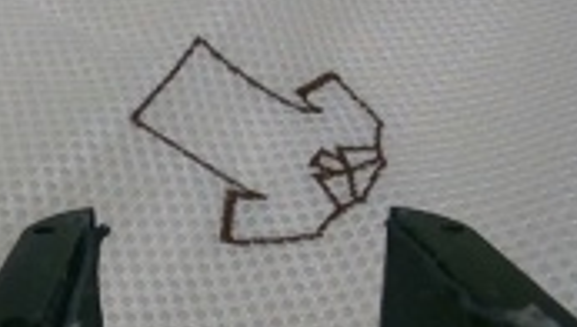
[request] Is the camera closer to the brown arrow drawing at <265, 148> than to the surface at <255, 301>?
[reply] No.
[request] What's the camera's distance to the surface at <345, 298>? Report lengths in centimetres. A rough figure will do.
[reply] Around 17cm.
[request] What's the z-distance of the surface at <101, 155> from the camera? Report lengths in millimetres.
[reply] Around 179mm.
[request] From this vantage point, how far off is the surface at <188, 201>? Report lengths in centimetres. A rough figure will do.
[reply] Around 18cm.
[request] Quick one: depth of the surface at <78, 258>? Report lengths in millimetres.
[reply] Around 84mm.
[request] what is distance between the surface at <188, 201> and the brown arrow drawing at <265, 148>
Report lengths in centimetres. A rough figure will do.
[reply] Around 3cm.
